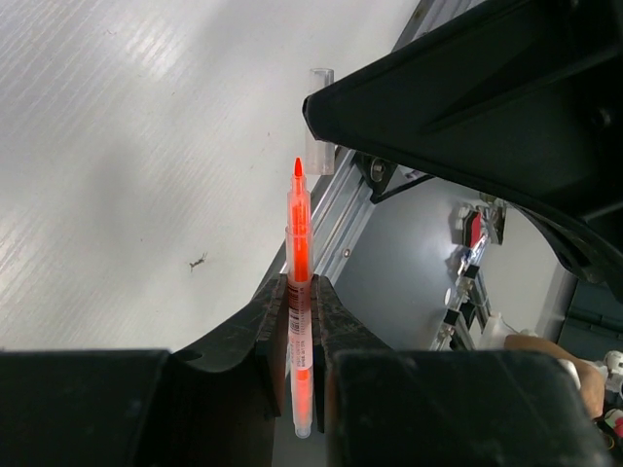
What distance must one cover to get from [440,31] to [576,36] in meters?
0.034

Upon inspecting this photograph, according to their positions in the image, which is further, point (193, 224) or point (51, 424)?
point (193, 224)

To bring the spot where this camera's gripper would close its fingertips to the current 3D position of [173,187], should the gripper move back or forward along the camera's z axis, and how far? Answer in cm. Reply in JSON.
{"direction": "forward", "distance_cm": 10.2}

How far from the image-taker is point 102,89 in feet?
0.671

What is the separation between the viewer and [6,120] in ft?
0.578

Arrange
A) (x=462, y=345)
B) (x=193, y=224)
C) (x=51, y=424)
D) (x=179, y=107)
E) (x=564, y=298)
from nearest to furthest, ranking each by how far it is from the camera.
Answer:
(x=51, y=424) < (x=179, y=107) < (x=193, y=224) < (x=462, y=345) < (x=564, y=298)

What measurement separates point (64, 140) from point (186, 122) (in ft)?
0.240

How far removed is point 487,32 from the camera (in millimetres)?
100

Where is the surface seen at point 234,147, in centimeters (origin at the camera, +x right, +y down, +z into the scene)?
(-5.9, -6.8, 28.2)

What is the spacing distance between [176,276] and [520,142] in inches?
9.14

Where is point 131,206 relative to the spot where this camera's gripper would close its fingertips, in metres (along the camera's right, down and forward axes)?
(-0.106, -0.036, 0.083)

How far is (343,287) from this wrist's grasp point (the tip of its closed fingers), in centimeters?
30.4

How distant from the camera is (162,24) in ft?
0.723

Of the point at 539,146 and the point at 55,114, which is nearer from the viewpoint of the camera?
the point at 539,146

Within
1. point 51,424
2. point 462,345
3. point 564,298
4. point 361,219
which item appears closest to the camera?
point 51,424

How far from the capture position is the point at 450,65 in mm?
104

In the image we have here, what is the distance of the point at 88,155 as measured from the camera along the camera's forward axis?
0.206m

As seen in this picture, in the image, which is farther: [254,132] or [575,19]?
[254,132]

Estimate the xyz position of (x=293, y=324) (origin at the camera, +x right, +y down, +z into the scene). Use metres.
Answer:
(-0.007, 0.030, 0.136)

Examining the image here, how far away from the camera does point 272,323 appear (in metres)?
0.093

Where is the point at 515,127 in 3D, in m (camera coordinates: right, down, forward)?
(0.056, -0.031, 0.105)

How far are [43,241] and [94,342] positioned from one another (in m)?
0.072

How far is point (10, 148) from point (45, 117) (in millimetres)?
22

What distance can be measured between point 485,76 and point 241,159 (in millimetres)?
213

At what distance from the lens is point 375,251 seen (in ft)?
1.604

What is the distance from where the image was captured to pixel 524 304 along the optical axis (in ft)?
7.174

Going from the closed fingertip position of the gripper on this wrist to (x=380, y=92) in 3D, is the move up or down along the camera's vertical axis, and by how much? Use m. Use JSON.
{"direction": "up", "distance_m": 0.058}
